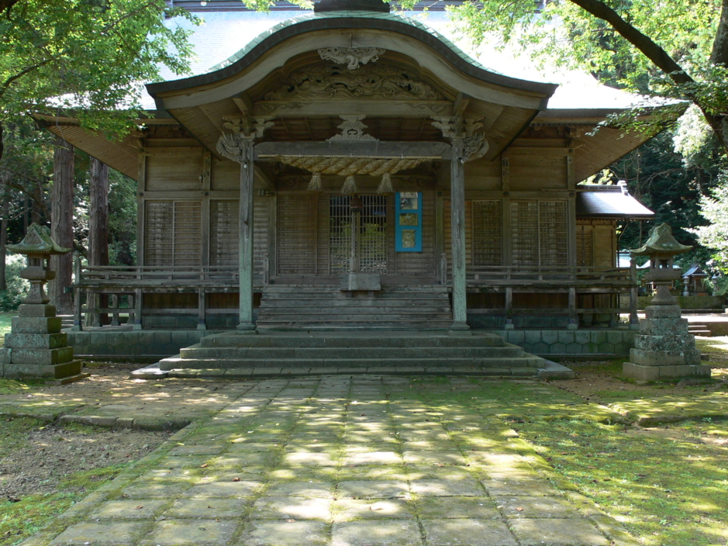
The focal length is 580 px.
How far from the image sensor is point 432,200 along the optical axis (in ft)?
43.3

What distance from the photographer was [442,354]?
918cm

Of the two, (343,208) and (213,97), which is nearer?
(213,97)

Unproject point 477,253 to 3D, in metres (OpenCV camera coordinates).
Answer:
(2.58, -0.43, 13.06)

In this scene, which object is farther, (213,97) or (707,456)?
(213,97)

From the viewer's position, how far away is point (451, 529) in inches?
114

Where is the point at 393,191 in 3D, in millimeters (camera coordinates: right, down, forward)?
(669, -1820, 13006)

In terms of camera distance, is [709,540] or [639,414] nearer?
[709,540]

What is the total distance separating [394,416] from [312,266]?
761 cm

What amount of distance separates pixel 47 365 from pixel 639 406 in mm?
7653

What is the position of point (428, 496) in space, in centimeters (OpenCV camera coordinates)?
(38, 130, 339)

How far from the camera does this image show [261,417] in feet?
18.9

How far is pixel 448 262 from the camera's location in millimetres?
12781

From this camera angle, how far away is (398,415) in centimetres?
587

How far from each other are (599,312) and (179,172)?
9.60m

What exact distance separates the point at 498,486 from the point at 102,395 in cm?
550

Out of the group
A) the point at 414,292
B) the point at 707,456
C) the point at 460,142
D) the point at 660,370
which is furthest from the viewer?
the point at 414,292

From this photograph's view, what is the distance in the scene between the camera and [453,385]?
7858 mm

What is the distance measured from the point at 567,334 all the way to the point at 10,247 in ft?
32.0

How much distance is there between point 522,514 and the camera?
3.09 meters

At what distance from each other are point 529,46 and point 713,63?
231 inches

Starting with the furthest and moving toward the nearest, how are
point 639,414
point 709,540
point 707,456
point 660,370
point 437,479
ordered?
1. point 660,370
2. point 639,414
3. point 707,456
4. point 437,479
5. point 709,540

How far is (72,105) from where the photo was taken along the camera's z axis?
9.89 metres
